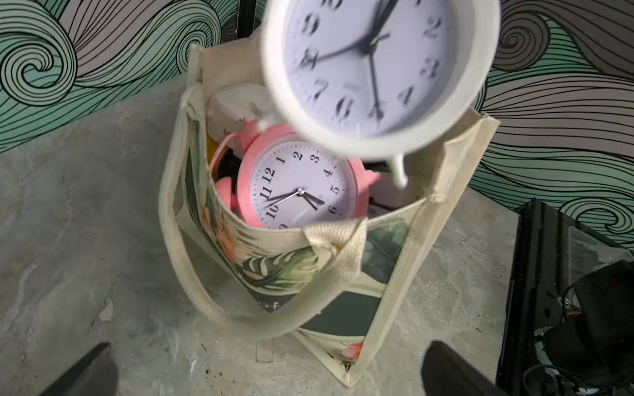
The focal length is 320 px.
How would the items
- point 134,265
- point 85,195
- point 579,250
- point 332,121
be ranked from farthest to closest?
point 579,250
point 85,195
point 134,265
point 332,121

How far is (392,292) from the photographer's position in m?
0.268

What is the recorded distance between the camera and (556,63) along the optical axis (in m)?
0.560

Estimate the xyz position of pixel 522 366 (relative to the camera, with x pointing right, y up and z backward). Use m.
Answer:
(0.245, -0.190, -0.448)

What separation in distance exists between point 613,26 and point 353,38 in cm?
58.3

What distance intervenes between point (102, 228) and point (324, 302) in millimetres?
342

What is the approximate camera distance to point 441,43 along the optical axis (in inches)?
5.12

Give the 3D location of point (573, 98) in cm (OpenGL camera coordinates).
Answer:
(40.9, 15.7, -57.5)

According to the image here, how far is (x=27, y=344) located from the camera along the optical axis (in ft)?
0.960

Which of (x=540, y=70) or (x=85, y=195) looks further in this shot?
(x=540, y=70)

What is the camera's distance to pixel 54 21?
1.335 ft

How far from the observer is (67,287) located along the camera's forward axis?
1.094 ft

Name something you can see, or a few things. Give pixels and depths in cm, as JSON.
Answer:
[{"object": "pink clock", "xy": [299, 186], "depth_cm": 26.0}, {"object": "canvas bag", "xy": [386, 275], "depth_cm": 25.3}]

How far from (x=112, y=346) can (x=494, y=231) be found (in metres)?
0.591

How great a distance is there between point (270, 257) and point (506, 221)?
1.830 feet

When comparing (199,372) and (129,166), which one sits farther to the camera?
(129,166)

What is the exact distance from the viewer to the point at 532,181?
673 mm

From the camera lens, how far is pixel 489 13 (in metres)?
0.118
